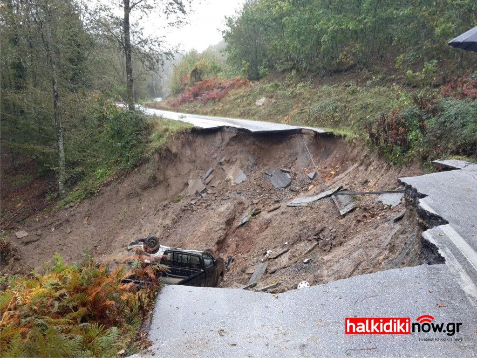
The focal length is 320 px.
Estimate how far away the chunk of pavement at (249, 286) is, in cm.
712.9
